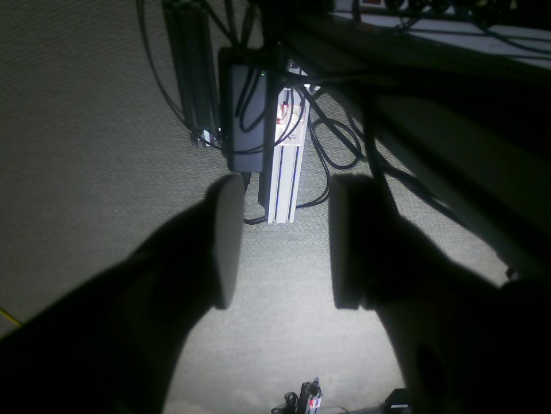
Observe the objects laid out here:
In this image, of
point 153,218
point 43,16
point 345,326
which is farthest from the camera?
point 345,326

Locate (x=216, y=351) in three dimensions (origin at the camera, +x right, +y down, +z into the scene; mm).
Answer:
(-194, 483, 1052)

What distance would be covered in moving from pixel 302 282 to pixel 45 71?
2.465 feet

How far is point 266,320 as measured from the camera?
99.5cm

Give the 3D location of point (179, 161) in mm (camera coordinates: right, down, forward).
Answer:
(-201, -96, 679)

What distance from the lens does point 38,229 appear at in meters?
0.729

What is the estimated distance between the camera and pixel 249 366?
1112 millimetres

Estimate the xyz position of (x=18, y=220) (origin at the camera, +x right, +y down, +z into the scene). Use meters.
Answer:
(-0.559, 0.030, 0.713)

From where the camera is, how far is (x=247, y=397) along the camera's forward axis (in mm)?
1210

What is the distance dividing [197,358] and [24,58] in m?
0.925

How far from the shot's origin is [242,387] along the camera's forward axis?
3.845 feet

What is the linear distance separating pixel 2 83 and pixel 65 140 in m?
0.127

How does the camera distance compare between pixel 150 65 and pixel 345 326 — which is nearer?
pixel 150 65

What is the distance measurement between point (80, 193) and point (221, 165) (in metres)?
0.304

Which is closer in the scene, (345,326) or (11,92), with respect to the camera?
(11,92)

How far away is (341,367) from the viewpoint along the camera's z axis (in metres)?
1.181

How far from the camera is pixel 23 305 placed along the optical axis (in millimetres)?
840

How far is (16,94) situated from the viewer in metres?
0.586

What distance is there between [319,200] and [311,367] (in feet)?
2.409

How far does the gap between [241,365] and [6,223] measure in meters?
0.802

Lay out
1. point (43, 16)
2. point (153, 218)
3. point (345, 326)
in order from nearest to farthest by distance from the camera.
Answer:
point (43, 16), point (153, 218), point (345, 326)

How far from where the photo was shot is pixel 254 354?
3.544ft
